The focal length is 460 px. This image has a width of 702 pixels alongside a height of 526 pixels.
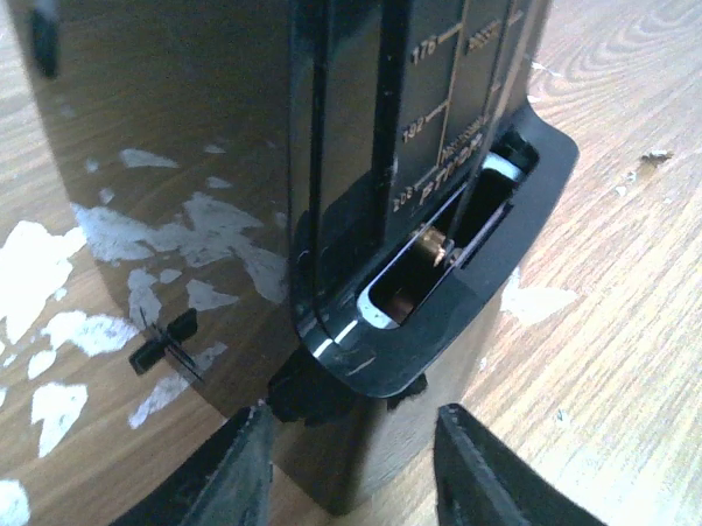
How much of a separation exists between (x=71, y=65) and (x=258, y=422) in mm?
72

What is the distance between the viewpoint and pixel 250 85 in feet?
0.18

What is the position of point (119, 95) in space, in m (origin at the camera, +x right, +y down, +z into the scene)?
(-0.038, -0.027, 0.074)

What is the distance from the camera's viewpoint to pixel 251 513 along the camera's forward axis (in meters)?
0.08

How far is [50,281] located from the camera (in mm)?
139

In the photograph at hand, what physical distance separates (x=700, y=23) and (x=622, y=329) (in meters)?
0.26

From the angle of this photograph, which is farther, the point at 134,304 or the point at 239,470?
the point at 134,304

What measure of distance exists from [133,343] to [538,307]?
0.424 ft

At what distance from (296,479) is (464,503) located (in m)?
0.05

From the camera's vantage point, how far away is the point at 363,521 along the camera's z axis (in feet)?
0.37

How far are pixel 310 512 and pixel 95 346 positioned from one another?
2.99 inches

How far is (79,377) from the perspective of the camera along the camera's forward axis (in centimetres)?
12.4

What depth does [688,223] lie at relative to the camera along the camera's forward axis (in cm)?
18.8

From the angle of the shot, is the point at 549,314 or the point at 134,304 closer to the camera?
the point at 134,304

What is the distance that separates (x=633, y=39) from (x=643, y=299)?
193mm

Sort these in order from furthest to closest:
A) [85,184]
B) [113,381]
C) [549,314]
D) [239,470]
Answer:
[549,314] → [113,381] → [85,184] → [239,470]

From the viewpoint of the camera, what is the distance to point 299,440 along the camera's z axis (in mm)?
98

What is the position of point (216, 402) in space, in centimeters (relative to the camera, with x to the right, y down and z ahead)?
(-3.6, 3.7, 12.1)

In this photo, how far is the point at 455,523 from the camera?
0.266 ft

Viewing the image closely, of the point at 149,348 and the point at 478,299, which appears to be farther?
the point at 149,348

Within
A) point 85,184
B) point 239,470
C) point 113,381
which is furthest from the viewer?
point 113,381

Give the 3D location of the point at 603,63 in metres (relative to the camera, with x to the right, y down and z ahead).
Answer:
(0.139, -0.110, 0.252)

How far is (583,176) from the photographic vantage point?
19.7 cm
